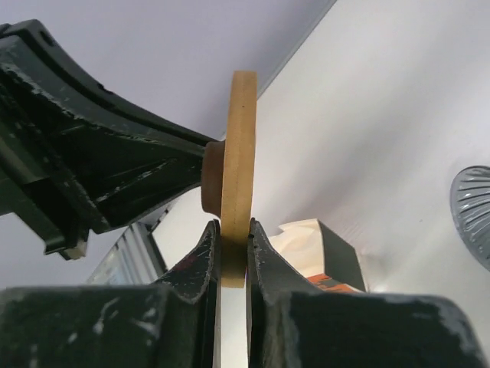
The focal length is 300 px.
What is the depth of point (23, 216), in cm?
13.3
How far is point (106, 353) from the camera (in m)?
0.029
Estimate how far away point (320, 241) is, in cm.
27.5
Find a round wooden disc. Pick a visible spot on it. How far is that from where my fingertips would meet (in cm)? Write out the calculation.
Where the fingertips would meet: at (237, 227), depth: about 14.9 cm
Round wooden disc: at (242, 113), depth: about 12.4 cm
Ahead = object depth - fingertip depth = 12.4 - 14.9 = -2.5 cm
Right of the fingertips: about 0.3 cm
Down from the fingertips: about -5.0 cm
Total distance = sqrt(ahead^2 + right^2 + down^2) = sqrt((-2.5)^2 + 0.3^2 + (-5.0)^2) = 5.6 cm
